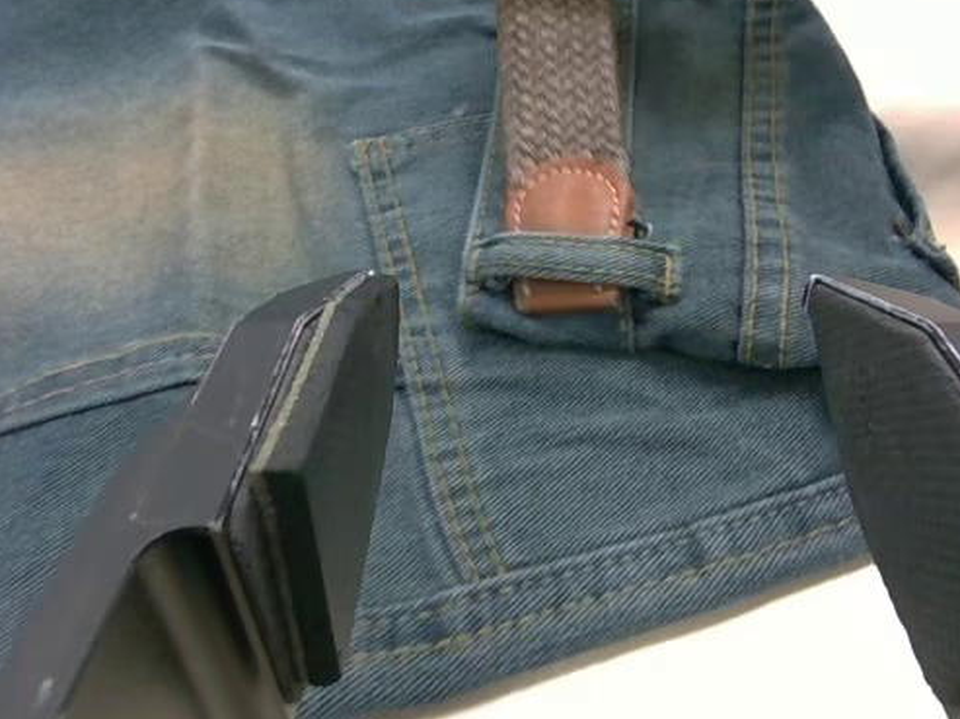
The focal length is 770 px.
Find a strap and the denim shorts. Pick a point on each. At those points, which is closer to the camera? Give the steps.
Strap: at (569, 186), depth ≈ 19.3 cm
Denim shorts: at (205, 59), depth ≈ 25.5 cm
Compare the depths: 19.3 < 25.5
Closer to the camera: strap
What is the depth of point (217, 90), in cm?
24.7
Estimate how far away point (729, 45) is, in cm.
24.9
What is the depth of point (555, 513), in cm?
16.4
